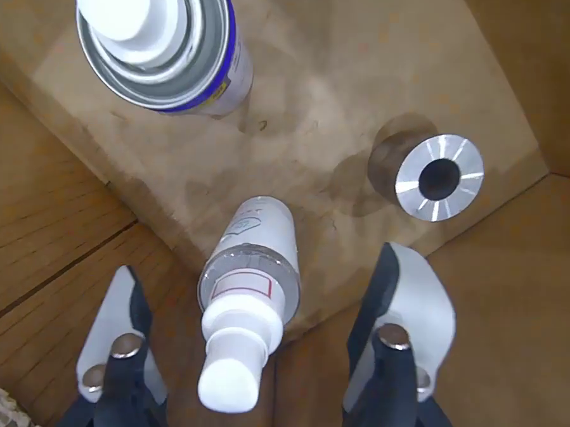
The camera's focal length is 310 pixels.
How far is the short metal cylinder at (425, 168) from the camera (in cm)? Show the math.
Real span ≈ 4.2 cm
Edges: (423, 219), (427, 133)
Span in the image = sqrt((427 - 423)^2 + (219 - 133)^2) = 86 px
Distance from the camera = focal length * real span / span in the image = 310 * 4.2 / 86 = 15.1 cm
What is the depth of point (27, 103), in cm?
18.8
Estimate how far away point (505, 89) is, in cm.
16.4
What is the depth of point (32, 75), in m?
0.181
